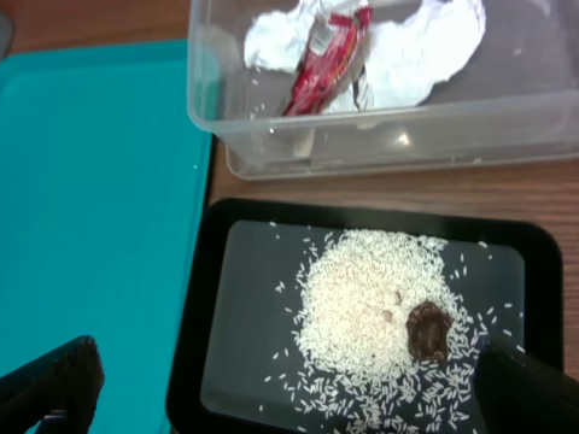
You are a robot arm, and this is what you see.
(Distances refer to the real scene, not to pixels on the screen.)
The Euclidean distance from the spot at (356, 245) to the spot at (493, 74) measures 19.3 centimeters.
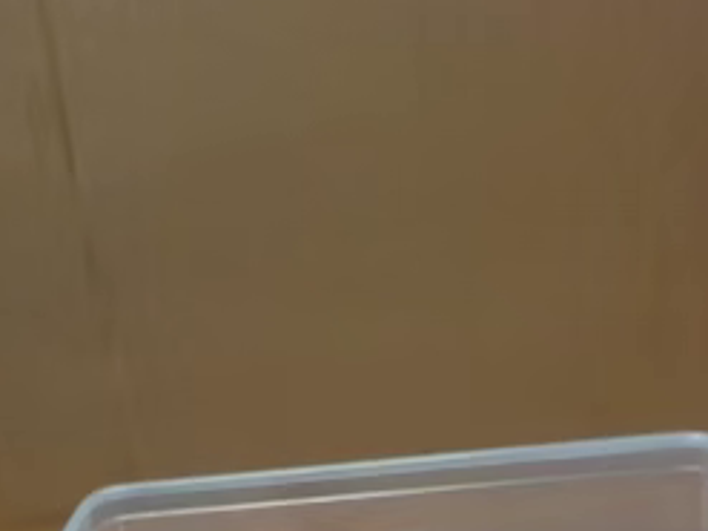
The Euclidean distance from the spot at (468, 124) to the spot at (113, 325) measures 26.5 centimeters.
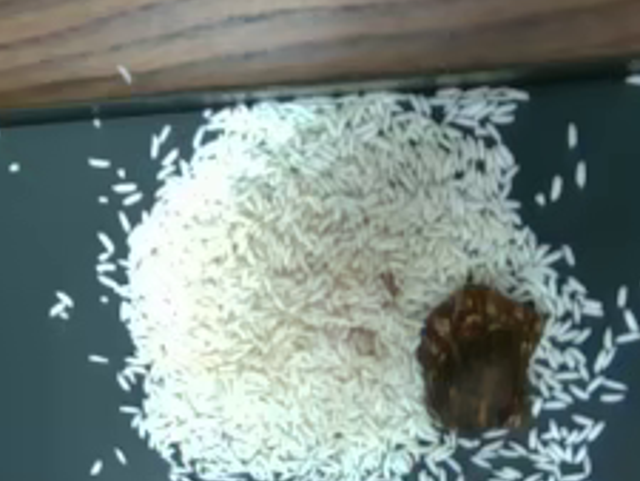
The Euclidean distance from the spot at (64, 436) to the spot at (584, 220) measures 16.7 centimeters.
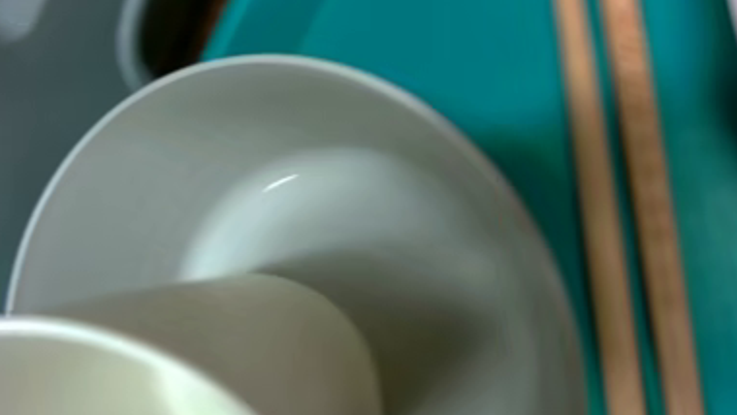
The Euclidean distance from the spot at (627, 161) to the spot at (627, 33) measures 2.6 centimeters.
